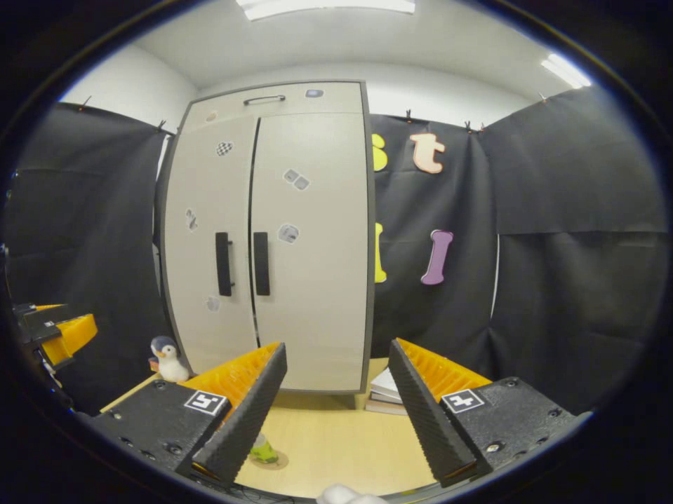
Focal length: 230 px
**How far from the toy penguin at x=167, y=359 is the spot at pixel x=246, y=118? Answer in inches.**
36.5 inches or so.

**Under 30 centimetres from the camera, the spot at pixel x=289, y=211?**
No

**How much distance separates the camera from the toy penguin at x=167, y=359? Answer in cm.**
55.4 centimetres or so.

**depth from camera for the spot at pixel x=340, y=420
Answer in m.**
I'd say 0.521 metres.

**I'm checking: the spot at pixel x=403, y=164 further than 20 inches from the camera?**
Yes

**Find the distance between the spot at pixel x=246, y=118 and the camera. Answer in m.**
Roughly 0.445 metres.

